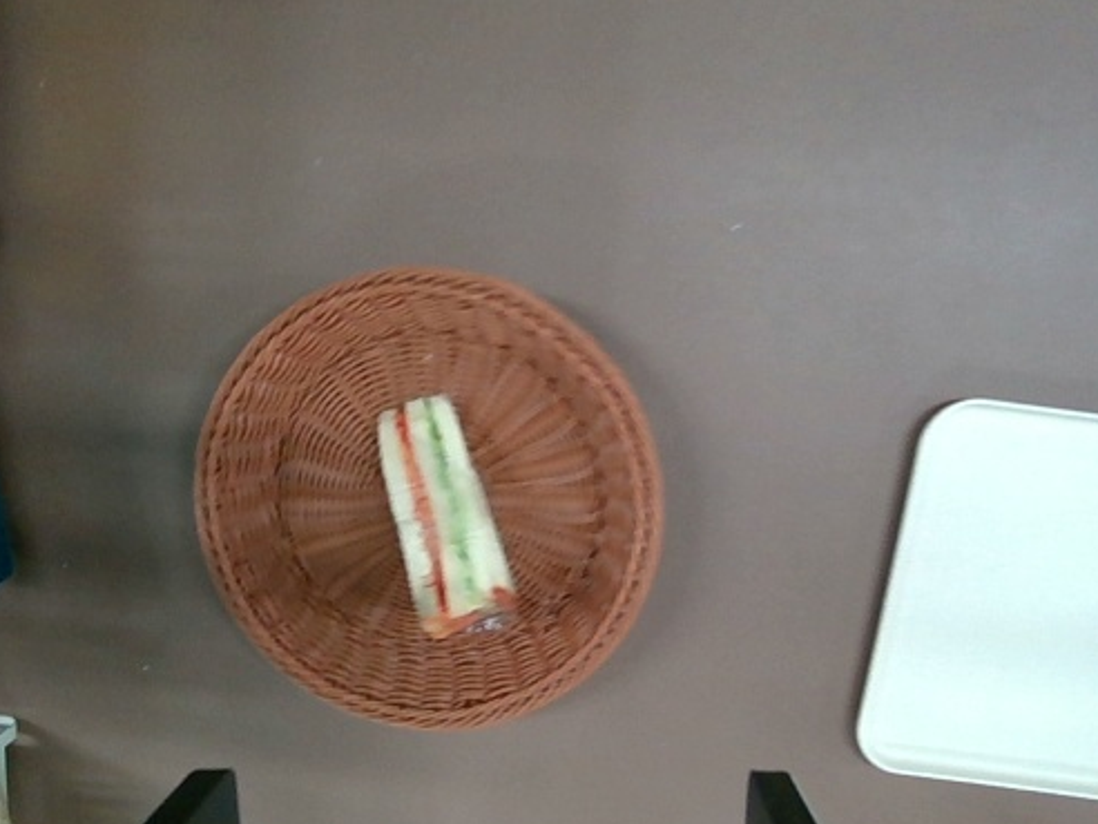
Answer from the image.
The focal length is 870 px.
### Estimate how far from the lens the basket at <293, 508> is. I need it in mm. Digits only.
588

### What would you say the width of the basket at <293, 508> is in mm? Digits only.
291

